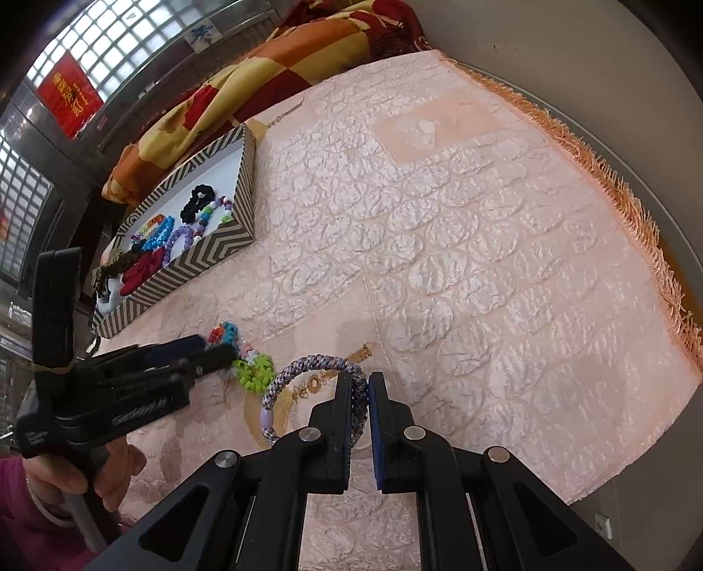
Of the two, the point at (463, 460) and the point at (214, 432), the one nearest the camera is the point at (463, 460).
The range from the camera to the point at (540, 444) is 112 mm.
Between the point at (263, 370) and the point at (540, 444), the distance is 187 mm.
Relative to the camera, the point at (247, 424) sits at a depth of 174 mm.
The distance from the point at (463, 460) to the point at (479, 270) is 128 mm.
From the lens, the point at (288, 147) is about 292 mm away.
